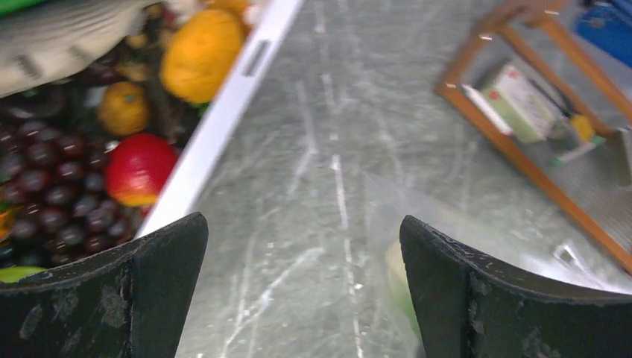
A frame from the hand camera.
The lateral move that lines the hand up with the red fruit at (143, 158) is 16 cm left.
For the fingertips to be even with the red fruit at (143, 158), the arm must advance 13 cm.
